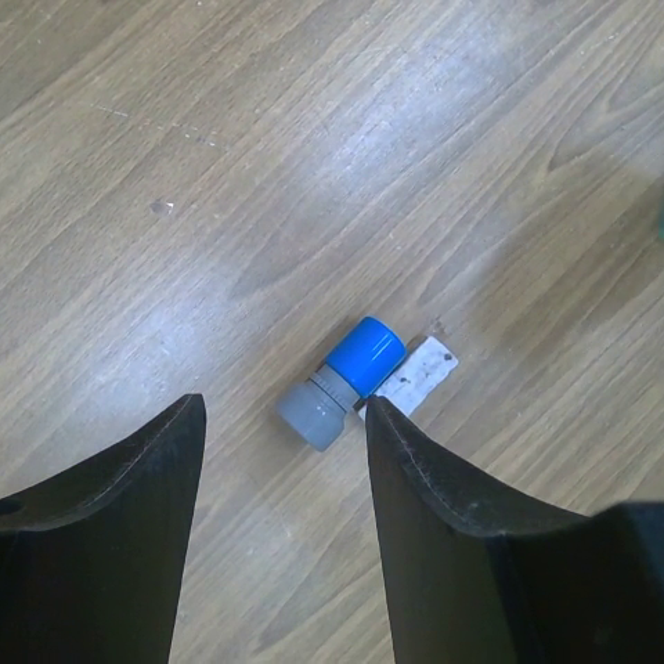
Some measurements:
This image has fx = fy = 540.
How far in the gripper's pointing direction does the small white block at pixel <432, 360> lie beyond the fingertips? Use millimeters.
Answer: 82
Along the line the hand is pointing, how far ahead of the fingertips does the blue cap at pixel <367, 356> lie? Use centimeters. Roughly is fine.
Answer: 7
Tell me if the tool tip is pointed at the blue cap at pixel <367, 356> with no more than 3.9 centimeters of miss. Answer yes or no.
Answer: no
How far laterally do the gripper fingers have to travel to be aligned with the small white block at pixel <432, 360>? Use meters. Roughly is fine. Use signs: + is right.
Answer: 0.07
